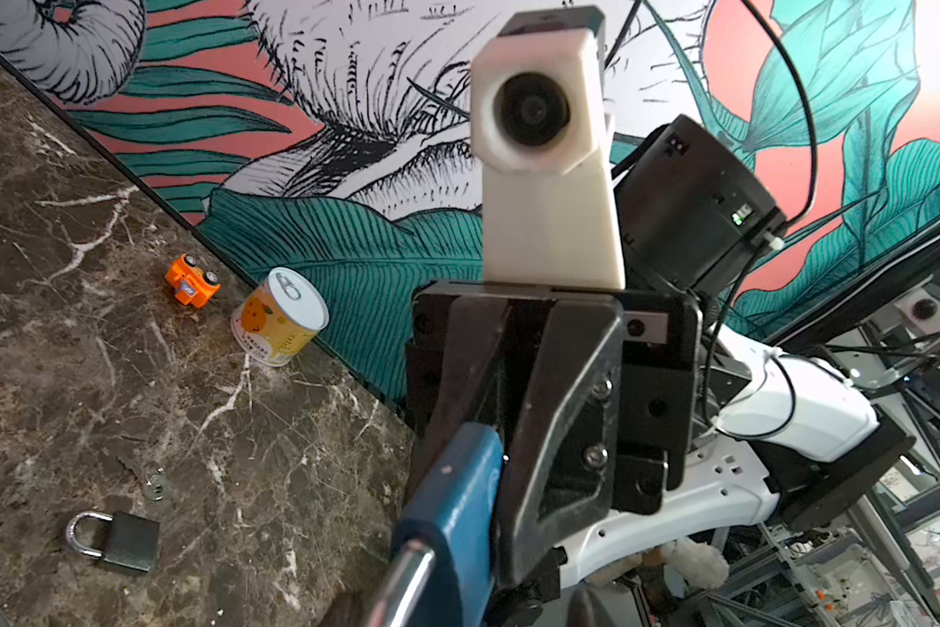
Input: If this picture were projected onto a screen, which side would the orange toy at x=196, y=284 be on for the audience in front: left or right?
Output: Left.
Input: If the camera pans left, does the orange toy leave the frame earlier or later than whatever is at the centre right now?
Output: Later.
